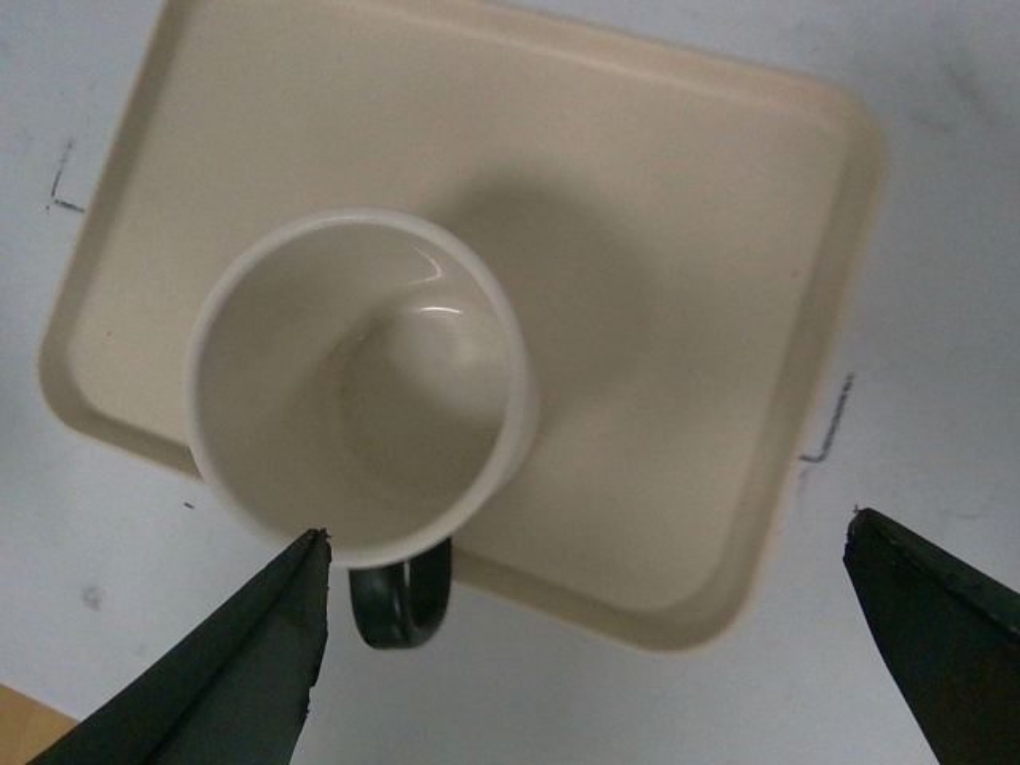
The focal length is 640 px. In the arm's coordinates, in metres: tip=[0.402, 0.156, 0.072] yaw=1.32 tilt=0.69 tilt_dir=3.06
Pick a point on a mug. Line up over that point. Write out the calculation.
Mug: at (359, 384)
Spot straight below the gripper: (581, 508)
Offset right in the picture ≈ -0.089 m
Offset up in the picture ≈ 0.048 m
Picture right, in the arm's axes = (cos(yaw), sin(yaw)) = (cos(1.32), sin(1.32)) = (0.248, 0.969)
Picture up, in the arm's axes = (-sin(yaw), cos(yaw)) = (-0.969, 0.248)
Move = offset right × picture right + offset up × picture up = -0.089 × (0.248, 0.969) + 0.048 × (-0.969, 0.248) = (-0.069, -0.074) m
Target = tip + move = (0.402, 0.156) + (-0.069, -0.074) = (0.333, 0.082) m
Length of the move = √((-0.069)² + (-0.074)²) = 0.101 m
Already lined up (within 0.02 m)? 0.101 ≥ 0.02, so no
